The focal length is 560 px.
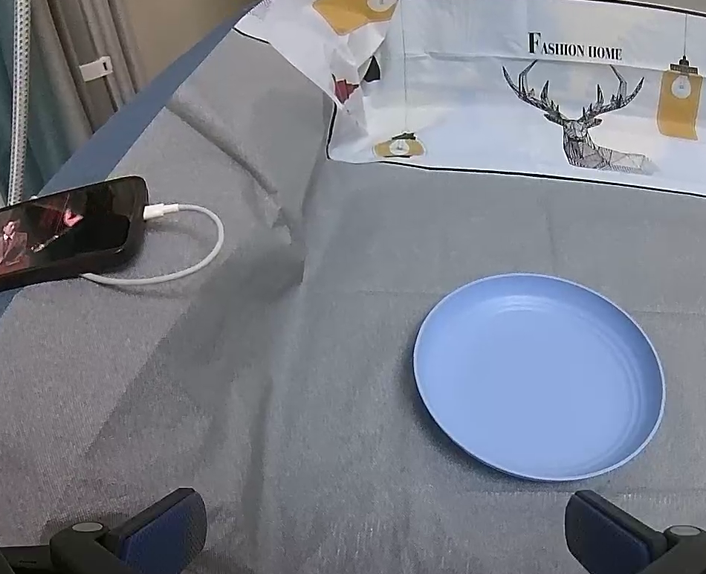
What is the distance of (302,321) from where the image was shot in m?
0.470

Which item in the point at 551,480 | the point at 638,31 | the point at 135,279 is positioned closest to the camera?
the point at 135,279

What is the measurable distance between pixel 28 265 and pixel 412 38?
1.818 ft

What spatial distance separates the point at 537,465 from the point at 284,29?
0.494 metres

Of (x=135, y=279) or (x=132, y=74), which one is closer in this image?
(x=135, y=279)

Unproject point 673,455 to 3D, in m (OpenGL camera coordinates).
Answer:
(0.235, -0.118, -0.341)

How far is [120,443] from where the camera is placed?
0.251 m

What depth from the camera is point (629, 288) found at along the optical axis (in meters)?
0.470

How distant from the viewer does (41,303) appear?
279 mm

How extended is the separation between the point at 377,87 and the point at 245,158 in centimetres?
36.2

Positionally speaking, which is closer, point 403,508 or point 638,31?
point 403,508

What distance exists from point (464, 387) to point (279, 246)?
17.8cm

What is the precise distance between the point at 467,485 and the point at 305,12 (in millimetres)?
522

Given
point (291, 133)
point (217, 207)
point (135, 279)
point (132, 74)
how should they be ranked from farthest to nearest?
point (132, 74) > point (291, 133) > point (217, 207) > point (135, 279)

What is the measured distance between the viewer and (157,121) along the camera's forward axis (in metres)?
0.386

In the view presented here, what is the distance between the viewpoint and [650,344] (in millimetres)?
387

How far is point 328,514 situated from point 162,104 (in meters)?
0.331

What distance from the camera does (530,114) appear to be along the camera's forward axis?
0.683 meters

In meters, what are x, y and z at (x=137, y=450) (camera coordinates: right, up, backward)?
(-0.111, -0.080, -0.258)

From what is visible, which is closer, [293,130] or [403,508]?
[403,508]

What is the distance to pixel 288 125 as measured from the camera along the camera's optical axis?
0.471m

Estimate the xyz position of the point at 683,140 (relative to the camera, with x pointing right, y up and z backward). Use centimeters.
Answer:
(44.0, 21.4, -63.7)

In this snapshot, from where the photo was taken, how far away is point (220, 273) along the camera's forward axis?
0.346 metres
